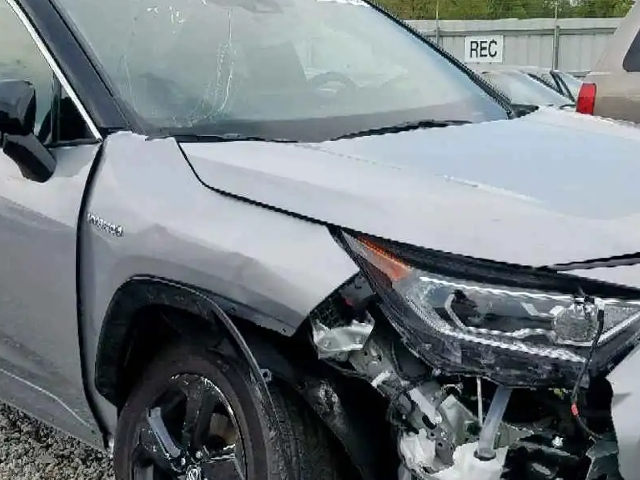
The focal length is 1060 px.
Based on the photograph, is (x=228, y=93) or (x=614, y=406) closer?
(x=614, y=406)

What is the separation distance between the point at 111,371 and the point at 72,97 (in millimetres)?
789

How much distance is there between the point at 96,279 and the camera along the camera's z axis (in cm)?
290

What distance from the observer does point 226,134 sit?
293cm

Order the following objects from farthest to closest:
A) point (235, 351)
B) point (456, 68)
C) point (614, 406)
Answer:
point (456, 68) → point (235, 351) → point (614, 406)

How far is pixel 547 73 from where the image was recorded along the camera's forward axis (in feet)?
33.3

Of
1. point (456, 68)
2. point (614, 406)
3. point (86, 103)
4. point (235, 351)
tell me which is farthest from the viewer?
point (456, 68)

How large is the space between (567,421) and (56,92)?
1802mm

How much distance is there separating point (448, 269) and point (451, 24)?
63.3 ft

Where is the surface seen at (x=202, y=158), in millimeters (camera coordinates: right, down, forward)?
(-299, -206, 2746)

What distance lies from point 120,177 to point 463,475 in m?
1.28

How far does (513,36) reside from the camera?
19068 mm

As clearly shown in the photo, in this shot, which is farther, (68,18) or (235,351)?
(68,18)

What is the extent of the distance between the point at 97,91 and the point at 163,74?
0.73 ft

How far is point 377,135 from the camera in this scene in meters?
2.99

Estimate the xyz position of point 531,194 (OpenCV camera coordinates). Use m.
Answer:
(0.48, -0.10, 2.40)

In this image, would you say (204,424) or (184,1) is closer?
(204,424)

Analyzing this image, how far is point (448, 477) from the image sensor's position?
7.03 feet

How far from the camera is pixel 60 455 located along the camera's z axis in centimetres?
405

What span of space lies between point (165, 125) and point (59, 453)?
169 centimetres

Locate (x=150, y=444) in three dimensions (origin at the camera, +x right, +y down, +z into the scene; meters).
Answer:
(-0.46, 0.55, 2.84)

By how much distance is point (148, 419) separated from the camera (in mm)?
2862

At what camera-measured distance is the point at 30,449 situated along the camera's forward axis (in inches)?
162
